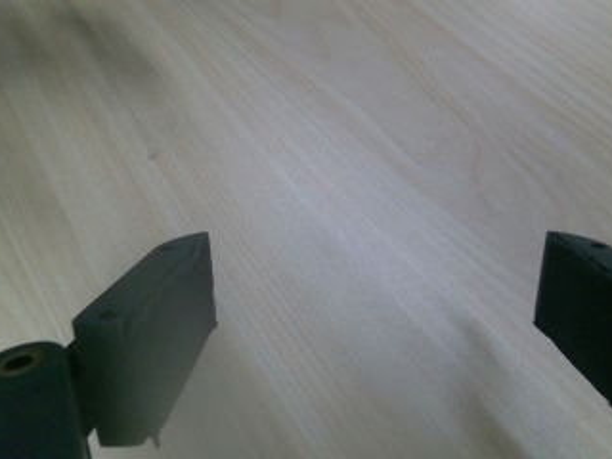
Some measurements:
Depth estimate for pixel (x=408, y=308), please. Use centimetres. Round it. About 14 cm from the camera.
Find the depth of pixel (x=77, y=270). Use centimetres. Round it. Roughly 16 cm from the viewpoint.
distance from camera to pixel (x=255, y=115)? Use centimetres. Round it. Close to 18 cm.
how far away is pixel (x=358, y=259) from the camera in this shot
Use centimetres. Round it. Pixel (x=358, y=259) sits about 15 cm away.
